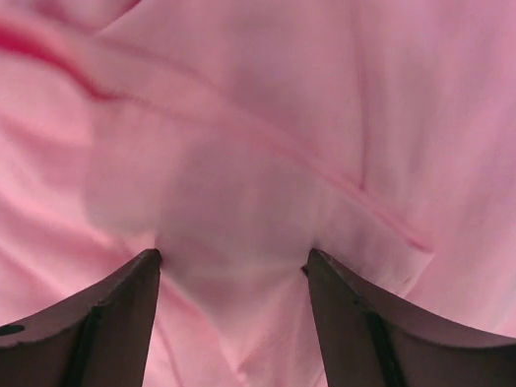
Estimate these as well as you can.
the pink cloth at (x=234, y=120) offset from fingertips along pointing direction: 31 mm.
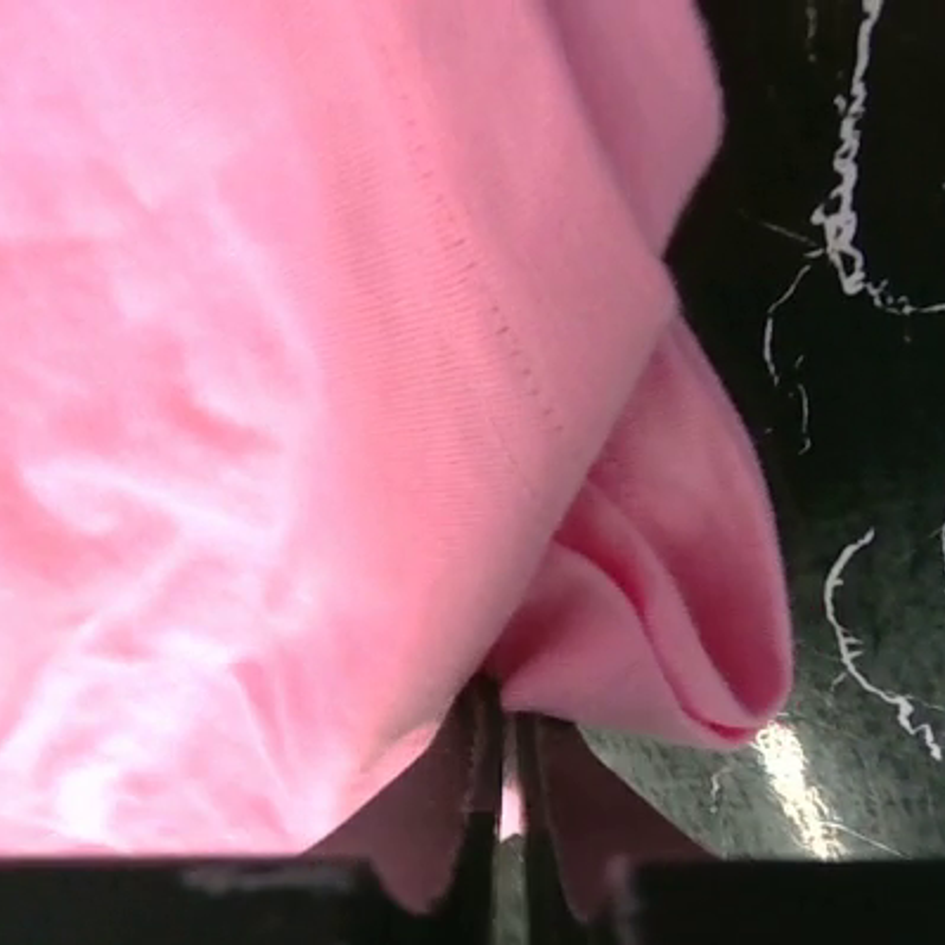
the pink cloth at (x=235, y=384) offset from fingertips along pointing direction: 15 mm.
